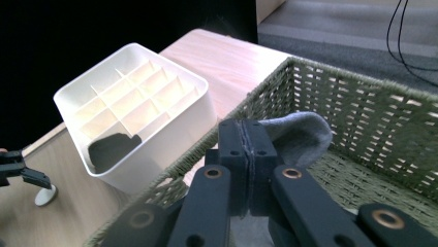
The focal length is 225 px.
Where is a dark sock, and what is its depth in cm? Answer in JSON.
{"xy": [111, 149], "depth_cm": 28.4}
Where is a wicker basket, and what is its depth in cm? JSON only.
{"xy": [362, 103], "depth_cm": 21.3}
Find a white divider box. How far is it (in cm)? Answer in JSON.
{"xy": [136, 111], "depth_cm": 38.5}
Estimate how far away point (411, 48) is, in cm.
120.2
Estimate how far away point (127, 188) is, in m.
0.307
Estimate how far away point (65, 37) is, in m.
1.035
